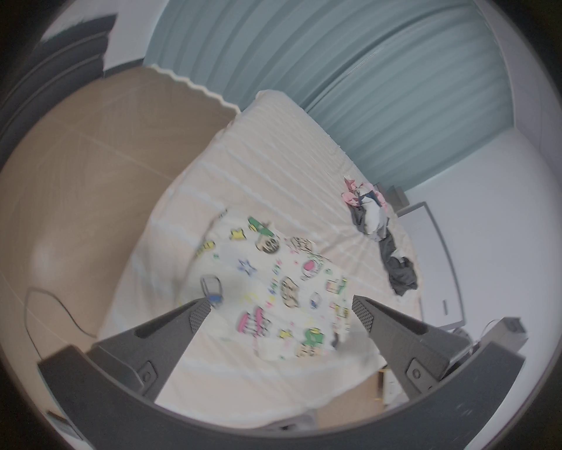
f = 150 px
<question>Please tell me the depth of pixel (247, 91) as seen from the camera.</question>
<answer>1055 millimetres</answer>
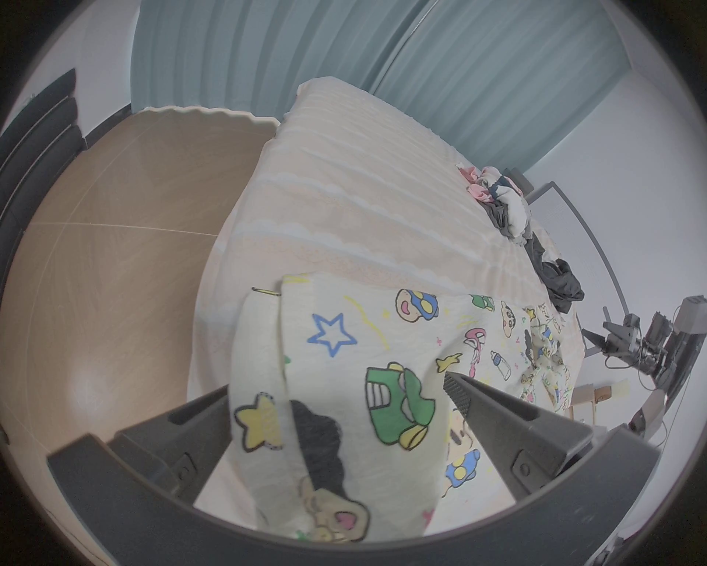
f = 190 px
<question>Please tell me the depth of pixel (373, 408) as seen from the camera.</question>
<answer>80 millimetres</answer>
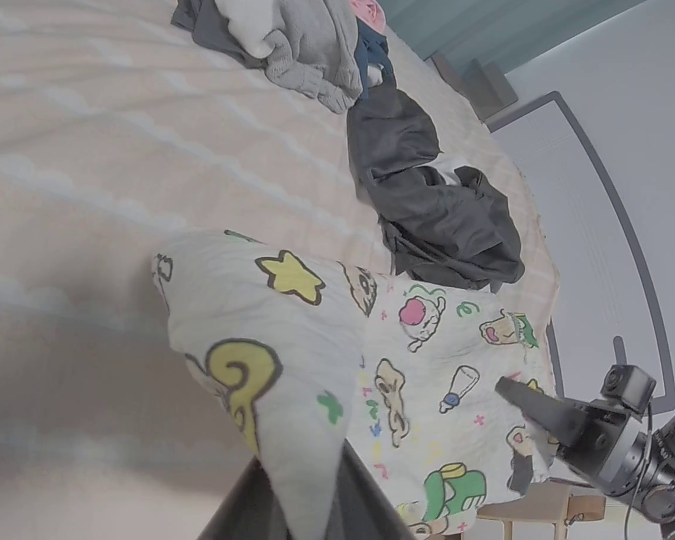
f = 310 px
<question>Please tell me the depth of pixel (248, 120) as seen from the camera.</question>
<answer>293 millimetres</answer>
